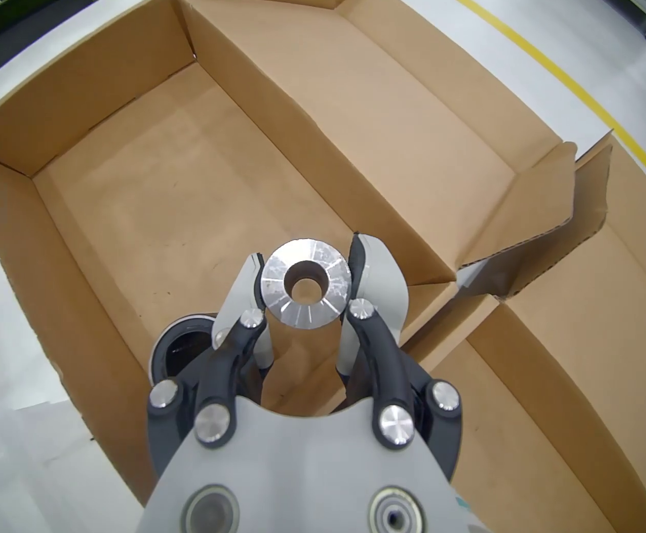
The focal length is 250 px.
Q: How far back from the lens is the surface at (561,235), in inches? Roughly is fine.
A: Around 5 inches.
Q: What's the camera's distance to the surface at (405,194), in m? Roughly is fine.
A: 0.15 metres or so.
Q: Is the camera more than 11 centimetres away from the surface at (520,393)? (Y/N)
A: Y
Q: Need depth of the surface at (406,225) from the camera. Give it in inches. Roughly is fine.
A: Maybe 6 inches.
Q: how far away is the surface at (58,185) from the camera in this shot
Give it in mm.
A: Close to 202 millimetres.
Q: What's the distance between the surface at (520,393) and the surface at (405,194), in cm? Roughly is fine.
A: 18 centimetres
